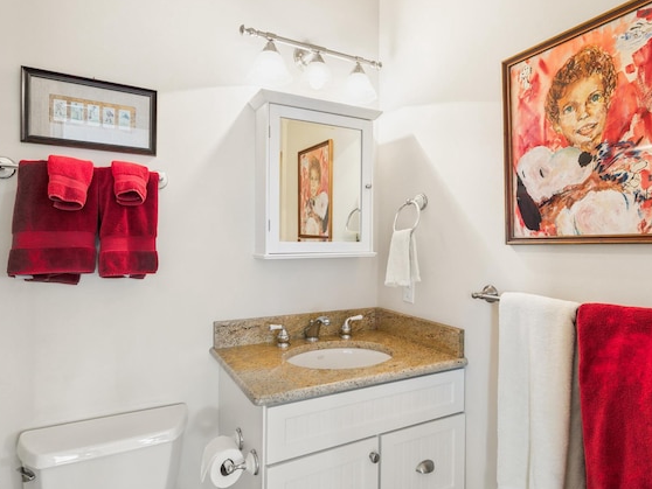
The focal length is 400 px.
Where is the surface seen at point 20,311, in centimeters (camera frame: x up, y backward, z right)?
(-21, -131, -97)

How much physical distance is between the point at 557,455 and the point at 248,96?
1620 millimetres

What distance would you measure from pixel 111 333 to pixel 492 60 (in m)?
1.64

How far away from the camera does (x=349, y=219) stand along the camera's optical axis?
1728mm

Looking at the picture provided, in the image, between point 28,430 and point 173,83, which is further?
point 173,83

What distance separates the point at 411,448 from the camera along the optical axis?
1352 mm

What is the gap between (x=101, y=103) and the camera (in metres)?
1.41

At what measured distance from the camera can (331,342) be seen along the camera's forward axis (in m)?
1.70

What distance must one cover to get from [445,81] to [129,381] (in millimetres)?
1635

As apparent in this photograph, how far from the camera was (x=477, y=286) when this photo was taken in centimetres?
143

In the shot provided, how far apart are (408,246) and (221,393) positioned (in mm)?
930

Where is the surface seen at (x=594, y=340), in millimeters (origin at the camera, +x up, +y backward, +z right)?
(-235, -963, 658)

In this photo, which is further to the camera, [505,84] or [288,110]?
[288,110]

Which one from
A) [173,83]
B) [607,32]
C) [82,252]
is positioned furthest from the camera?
[173,83]

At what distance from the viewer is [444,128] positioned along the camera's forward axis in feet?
5.18

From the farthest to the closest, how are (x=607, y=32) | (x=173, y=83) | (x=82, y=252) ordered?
(x=173, y=83) → (x=82, y=252) → (x=607, y=32)

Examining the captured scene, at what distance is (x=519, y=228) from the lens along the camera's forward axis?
1280 millimetres

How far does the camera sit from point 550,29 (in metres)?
1.21

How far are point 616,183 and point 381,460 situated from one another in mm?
1073

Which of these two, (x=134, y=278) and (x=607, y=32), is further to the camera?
(x=134, y=278)

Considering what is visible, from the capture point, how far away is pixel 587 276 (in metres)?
1.11

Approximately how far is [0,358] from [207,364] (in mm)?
639

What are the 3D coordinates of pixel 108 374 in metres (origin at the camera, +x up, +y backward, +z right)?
(-0.45, -1.42, -0.76)
